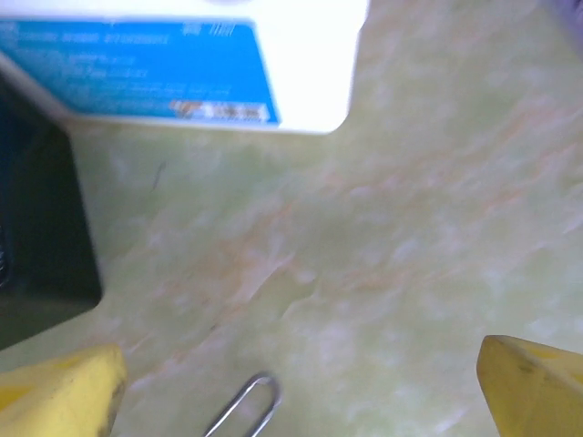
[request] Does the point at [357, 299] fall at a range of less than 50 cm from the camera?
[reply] yes
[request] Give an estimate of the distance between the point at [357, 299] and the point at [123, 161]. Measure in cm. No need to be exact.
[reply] 23
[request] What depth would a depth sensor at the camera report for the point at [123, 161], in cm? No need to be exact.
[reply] 30
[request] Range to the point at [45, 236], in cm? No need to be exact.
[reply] 22
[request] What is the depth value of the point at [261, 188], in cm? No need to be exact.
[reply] 28
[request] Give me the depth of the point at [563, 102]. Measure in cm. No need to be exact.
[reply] 28
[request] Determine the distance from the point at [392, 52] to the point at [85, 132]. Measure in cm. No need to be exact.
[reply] 28
